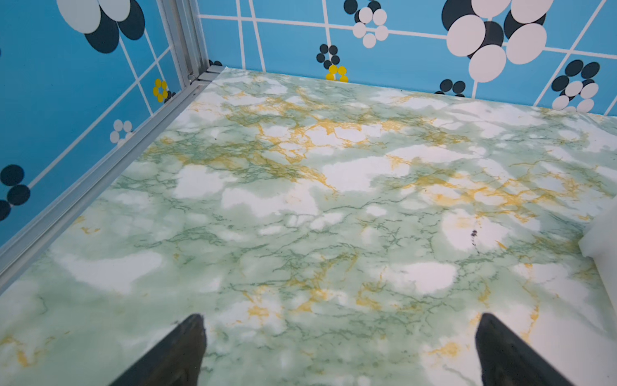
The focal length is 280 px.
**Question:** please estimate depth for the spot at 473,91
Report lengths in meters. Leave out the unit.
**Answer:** 0.429

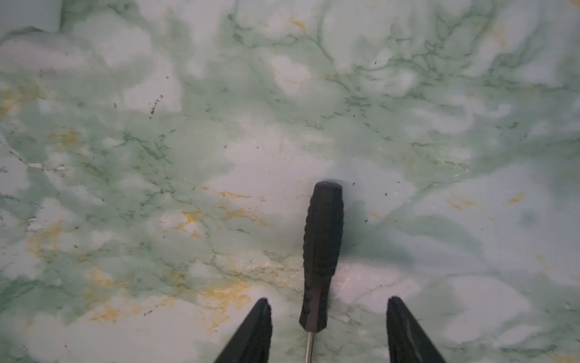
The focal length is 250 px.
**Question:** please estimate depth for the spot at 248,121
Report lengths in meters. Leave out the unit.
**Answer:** 0.141

